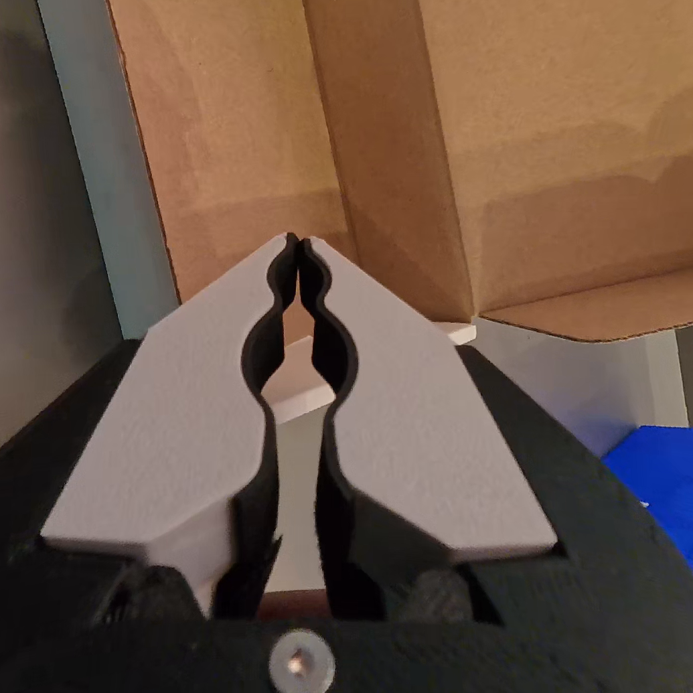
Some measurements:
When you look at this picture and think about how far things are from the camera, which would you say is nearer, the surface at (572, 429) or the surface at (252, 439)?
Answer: The surface at (252, 439), it seems.
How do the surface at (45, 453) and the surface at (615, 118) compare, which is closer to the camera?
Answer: That would be the surface at (45, 453).
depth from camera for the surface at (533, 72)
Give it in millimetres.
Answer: Roughly 176mm from the viewpoint.
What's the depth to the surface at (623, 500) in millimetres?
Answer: Roughly 75mm.
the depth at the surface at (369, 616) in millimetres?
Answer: Somewhere near 200mm.
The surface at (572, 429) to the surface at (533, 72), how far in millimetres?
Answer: I'd say 241mm.
